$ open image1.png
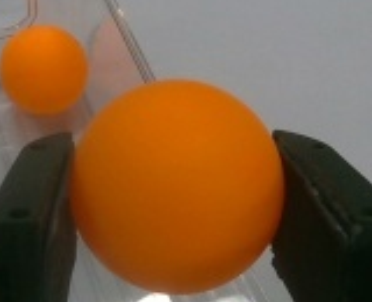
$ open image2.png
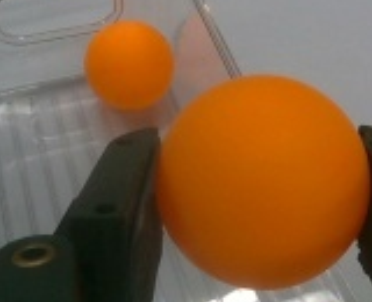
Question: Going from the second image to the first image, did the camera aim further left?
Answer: no

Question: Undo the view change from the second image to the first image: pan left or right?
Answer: left

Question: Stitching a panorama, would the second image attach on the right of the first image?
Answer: no

